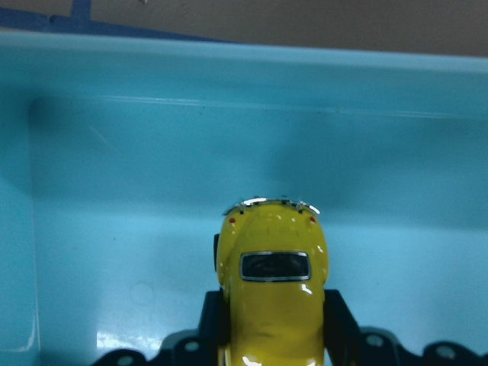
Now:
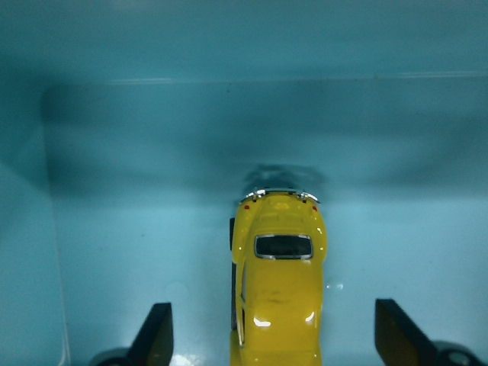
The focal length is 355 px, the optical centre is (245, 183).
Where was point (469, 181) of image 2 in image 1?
[417, 212]
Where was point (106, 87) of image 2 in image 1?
[90, 101]
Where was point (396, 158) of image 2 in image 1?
[351, 186]
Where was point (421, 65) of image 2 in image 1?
[375, 105]
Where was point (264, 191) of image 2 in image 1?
moved
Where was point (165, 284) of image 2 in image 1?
[133, 285]
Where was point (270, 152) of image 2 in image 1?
[236, 172]
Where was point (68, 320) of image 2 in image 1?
[40, 311]
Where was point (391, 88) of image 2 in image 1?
[350, 123]
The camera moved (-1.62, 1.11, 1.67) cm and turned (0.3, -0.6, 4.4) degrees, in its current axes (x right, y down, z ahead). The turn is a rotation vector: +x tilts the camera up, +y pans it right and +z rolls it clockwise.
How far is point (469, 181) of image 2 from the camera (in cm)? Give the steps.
In image 1: (417, 212)
Lens distortion: small
With the camera's turn undone = (417, 212) rotated by (-0.3, 0.6, -4.4) degrees = (423, 201)
Disparity in x = 423 - 469 = -46 px
Pixels from centre = 423 - 245 = 178 px
Depth = (focal length * move right - pixels from centre * move ahead) / disparity = (355 * (-1.62) - 178 * 1.67) / (-46) = (-575.1 - 297.26) / (-46) = -872.36 / (-46) = 19.0 cm
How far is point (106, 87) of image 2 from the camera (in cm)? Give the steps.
In image 1: (90, 101)
Lens distortion: small
With the camera's turn undone = (90, 101) rotated by (-0.3, 0.6, -4.4) degrees = (89, 115)
Disparity in y = 115 - 87 = 28 px
Pixels from centre = 115 - 183 = -68 px
Depth = (focal length * move down - pixels from centre * move ahead) / disparity = (355 * 1.11 - (-68) * 1.67) / 28 = (394.05 - (-113.56)) / 28 = 507.61 / 28 = 18.1 cm
